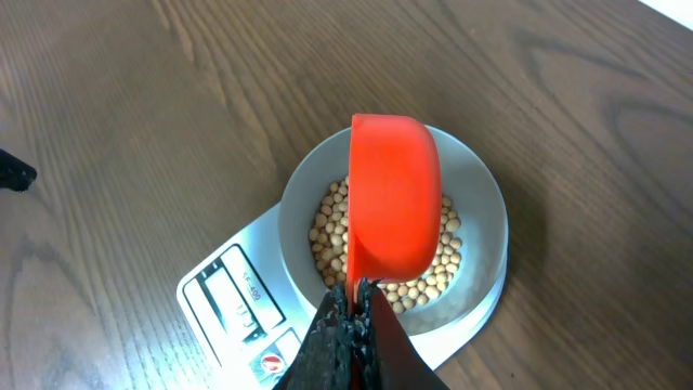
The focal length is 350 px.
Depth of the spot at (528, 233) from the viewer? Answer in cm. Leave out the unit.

25.3

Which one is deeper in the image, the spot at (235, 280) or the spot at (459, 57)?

spot at (459, 57)

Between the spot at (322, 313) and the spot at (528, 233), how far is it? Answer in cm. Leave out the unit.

21.9

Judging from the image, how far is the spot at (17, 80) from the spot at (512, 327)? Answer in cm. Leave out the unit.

53.8

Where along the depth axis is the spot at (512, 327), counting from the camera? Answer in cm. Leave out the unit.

23.3

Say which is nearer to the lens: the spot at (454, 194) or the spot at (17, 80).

spot at (454, 194)

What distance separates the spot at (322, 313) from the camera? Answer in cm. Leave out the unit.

8.4

